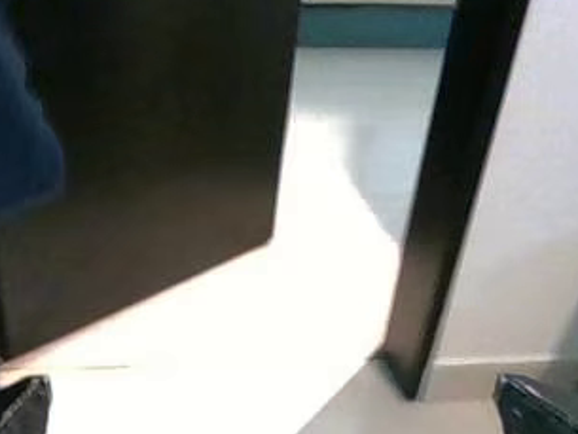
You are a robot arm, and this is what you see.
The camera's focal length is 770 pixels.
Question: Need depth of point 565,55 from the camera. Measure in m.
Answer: 1.074 m.

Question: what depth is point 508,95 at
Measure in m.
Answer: 1.081 m.

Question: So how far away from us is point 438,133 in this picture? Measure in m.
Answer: 1.187 m.

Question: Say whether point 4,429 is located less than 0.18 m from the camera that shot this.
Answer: Yep.

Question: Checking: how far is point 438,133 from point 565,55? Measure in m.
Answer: 0.200 m.

